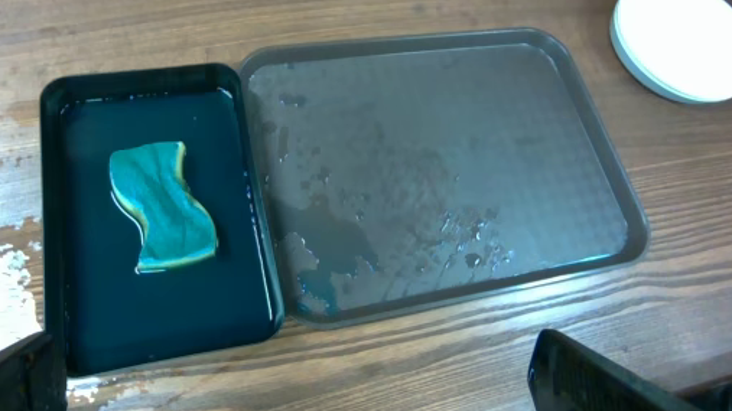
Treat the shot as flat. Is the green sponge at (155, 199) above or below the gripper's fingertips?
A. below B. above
B. above
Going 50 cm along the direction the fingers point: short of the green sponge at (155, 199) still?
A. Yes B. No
B. No
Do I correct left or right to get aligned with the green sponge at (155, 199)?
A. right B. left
B. left
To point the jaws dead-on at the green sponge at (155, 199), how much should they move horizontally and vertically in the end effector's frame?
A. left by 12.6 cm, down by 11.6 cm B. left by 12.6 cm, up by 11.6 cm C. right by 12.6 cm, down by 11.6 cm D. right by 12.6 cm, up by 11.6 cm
A. left by 12.6 cm, down by 11.6 cm
